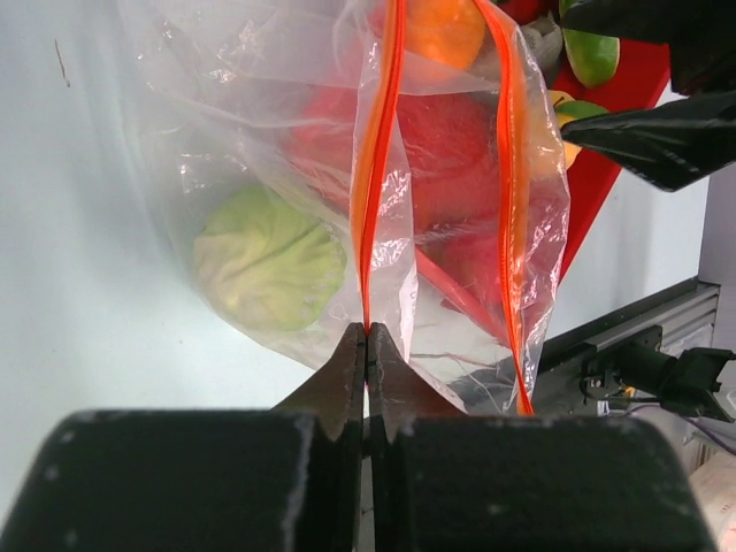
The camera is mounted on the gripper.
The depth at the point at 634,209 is 24.5 in.
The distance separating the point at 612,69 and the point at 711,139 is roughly 10.8 in.
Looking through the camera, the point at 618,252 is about 24.4 in away.
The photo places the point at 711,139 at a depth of 9.5 in.
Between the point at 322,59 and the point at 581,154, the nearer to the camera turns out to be the point at 322,59.
